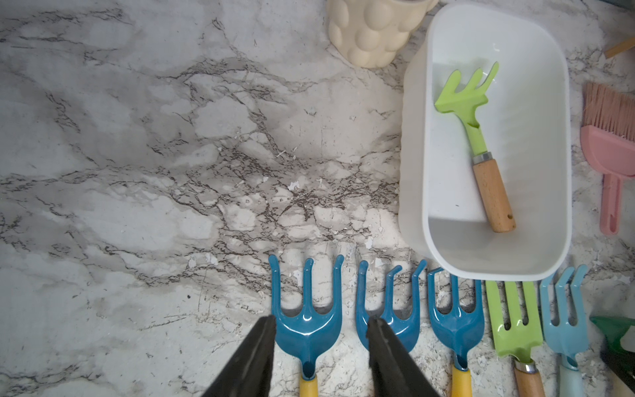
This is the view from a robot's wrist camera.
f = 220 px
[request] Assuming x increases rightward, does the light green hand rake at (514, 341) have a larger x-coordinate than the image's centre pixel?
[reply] yes
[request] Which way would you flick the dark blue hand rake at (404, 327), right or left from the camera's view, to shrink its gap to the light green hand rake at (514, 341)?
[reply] right
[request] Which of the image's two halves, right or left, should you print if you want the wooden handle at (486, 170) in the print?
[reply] right
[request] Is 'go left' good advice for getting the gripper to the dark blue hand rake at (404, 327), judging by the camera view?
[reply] no
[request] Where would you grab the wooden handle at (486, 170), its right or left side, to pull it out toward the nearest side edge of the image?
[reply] right
